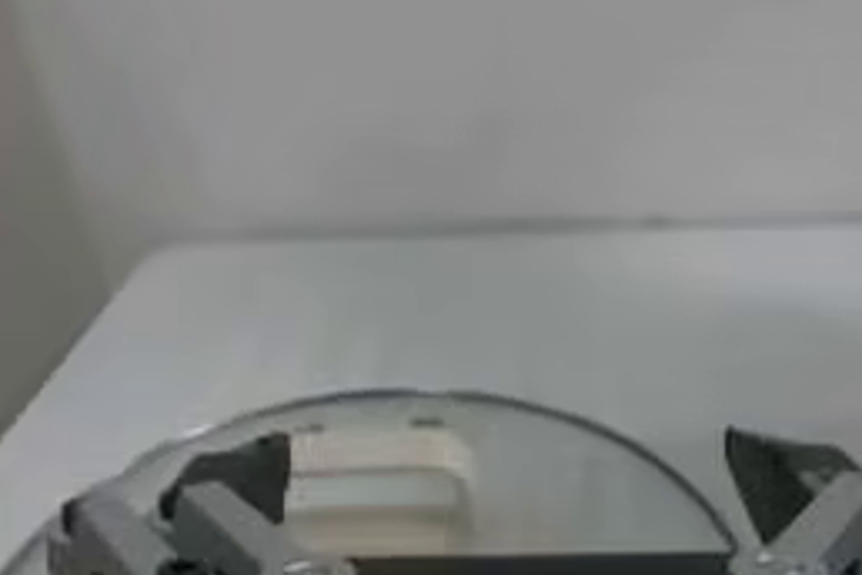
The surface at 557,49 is 118 millimetres above the tabletop.
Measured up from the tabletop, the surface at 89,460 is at 0 millimetres.
